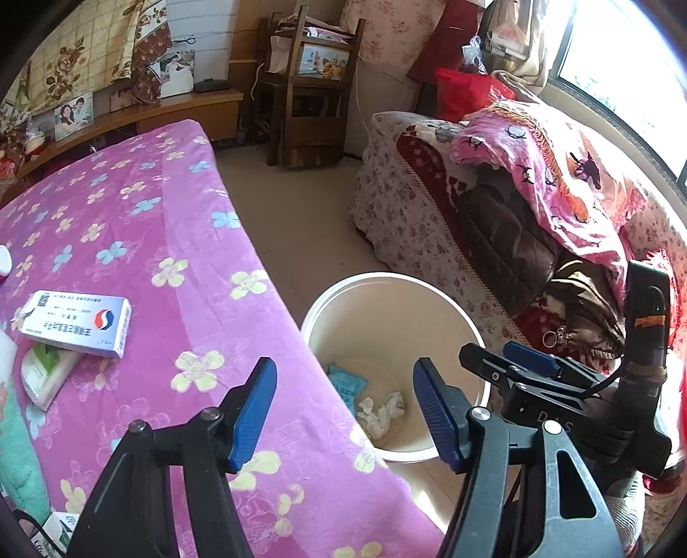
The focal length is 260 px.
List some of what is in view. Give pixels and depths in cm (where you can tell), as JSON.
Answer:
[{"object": "packet", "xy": [348, 384], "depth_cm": 50.3}, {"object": "sofa", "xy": [422, 214], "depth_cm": 66.6}, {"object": "wooden chair", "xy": [309, 86], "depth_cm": 99.2}, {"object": "green-white tissue pack", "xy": [47, 374]}, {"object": "white medicine box", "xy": [77, 318]}]

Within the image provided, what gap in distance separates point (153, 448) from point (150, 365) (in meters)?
0.134

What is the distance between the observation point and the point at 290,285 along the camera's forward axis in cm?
80.1

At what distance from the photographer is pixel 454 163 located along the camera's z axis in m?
0.527

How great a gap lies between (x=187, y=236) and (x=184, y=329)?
117 mm

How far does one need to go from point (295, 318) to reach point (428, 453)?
0.551 meters

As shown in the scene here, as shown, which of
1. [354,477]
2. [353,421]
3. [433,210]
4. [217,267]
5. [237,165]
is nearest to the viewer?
[354,477]

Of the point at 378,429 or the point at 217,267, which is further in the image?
the point at 378,429

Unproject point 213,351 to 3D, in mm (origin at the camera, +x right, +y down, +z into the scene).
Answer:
(-98, 43, 179)

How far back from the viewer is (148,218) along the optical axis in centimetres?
25.0

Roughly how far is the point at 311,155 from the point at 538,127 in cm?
111.1

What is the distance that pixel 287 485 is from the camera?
13.4 centimetres

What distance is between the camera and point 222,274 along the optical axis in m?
0.226

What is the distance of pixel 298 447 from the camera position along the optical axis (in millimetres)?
152

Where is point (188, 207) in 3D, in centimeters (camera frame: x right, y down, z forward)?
(-19.2, -10.9, 27.6)

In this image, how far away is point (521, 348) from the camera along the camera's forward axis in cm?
19.7

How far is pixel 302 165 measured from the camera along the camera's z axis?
1260 millimetres

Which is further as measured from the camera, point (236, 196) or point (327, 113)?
point (327, 113)
